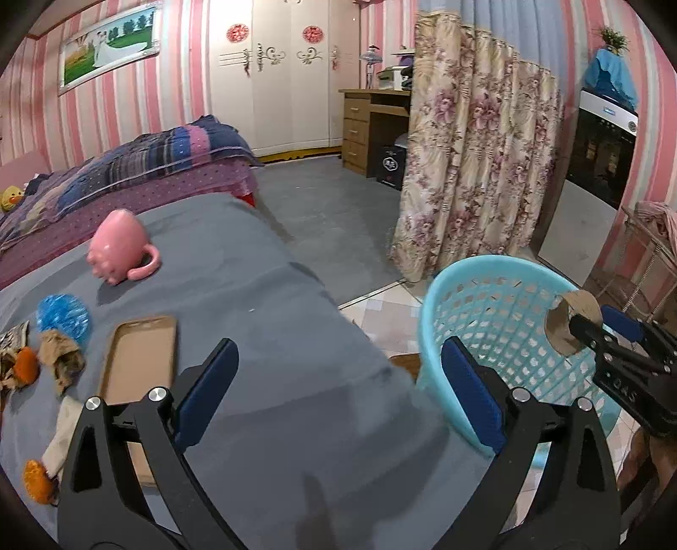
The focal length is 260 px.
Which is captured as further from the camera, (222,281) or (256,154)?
(256,154)

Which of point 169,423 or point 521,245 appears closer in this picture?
point 169,423

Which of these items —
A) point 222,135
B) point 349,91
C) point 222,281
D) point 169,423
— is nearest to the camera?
point 169,423

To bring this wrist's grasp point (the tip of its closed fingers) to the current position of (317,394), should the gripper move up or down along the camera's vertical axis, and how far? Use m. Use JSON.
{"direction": "down", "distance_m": 0.048}

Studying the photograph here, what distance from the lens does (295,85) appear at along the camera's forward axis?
2064mm

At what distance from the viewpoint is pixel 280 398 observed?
6.12 inches

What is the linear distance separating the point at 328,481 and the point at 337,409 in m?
0.050

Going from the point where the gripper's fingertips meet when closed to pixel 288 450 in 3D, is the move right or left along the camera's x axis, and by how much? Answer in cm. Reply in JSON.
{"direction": "left", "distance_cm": 2.9}

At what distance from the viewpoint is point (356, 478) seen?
0.374 feet

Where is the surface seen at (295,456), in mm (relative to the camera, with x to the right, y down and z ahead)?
(-25, 111, 125)

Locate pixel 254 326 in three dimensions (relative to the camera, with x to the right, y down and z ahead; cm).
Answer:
(-6.9, 4.7, 20.4)

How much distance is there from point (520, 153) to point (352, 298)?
0.893 meters

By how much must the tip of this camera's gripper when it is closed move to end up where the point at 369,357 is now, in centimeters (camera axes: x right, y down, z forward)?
(2.4, 3.2, 5.8)

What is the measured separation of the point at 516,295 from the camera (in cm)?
28.6

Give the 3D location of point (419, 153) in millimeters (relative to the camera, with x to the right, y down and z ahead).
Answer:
(238, -336, 682)

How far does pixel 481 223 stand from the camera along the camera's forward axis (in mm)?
893

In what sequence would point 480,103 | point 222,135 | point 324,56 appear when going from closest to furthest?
point 480,103
point 222,135
point 324,56

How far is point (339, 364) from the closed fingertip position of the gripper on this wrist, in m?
0.059

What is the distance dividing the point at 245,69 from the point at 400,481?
2681 millimetres

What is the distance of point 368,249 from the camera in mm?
1204

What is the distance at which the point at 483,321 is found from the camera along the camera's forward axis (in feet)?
1.044

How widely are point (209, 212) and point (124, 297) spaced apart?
193 millimetres

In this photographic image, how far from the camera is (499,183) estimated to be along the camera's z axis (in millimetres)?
809

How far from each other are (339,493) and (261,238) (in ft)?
0.912

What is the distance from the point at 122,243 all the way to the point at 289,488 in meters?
0.296

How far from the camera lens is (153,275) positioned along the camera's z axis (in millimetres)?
253

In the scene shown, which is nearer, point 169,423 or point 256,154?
point 169,423
